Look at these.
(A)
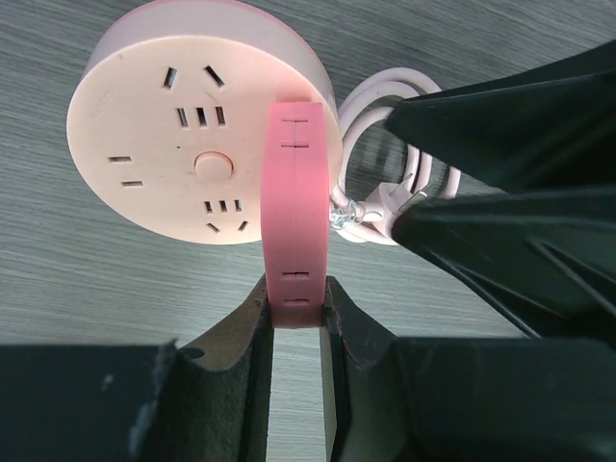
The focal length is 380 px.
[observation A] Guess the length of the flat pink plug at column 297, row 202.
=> 2.9 inches end to end.
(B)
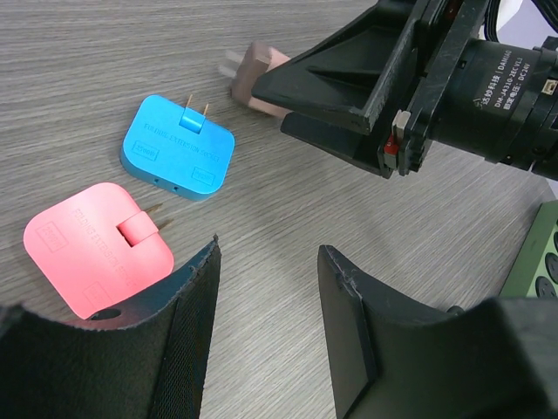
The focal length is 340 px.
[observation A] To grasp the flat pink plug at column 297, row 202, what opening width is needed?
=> About 0.7 inches.
